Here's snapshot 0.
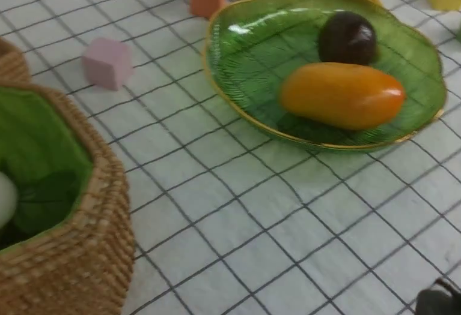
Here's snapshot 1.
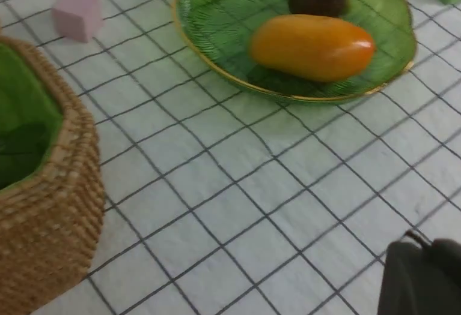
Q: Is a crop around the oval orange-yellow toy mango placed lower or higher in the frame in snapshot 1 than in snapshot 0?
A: higher
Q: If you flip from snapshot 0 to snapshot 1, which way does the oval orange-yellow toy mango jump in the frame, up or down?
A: up
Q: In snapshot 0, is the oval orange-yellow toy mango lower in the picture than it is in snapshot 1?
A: yes
